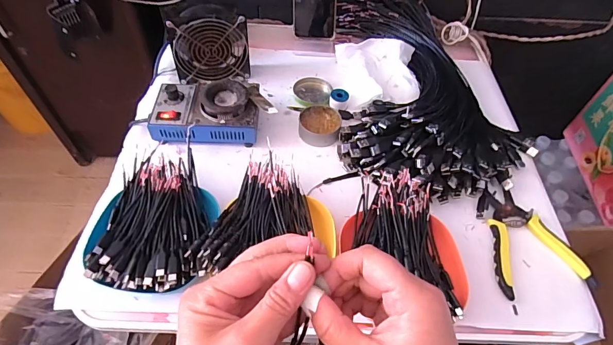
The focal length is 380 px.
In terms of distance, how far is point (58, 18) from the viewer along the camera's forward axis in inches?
27.87

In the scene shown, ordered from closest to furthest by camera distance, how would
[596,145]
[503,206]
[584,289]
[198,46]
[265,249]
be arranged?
1. [265,249]
2. [584,289]
3. [503,206]
4. [198,46]
5. [596,145]

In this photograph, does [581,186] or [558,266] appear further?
[581,186]

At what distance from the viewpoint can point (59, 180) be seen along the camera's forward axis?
1117mm

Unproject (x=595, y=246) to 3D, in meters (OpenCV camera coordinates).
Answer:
(0.499, 0.128, 0.655)

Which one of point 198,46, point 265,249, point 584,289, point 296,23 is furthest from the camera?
point 296,23

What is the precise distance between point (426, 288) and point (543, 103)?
90.4cm

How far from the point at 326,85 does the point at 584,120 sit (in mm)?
686

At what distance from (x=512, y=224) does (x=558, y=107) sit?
0.603 m

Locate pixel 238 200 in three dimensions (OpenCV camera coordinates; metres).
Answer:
(-0.081, 0.033, 0.455)

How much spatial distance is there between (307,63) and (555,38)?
0.452 m

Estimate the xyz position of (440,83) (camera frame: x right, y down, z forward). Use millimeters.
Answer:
(216, -143, 612)

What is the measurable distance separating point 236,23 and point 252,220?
1.029 feet

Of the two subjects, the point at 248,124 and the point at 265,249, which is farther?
the point at 248,124

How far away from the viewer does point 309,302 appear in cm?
23.5

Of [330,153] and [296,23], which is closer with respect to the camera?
[330,153]

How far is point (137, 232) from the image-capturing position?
16.68 inches

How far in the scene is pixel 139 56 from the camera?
0.877 m

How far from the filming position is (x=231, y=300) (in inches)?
9.16

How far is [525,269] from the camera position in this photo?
458 millimetres

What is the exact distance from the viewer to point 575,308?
43.3 cm

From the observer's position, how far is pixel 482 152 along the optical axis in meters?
0.521

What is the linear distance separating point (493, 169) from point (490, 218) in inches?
2.68
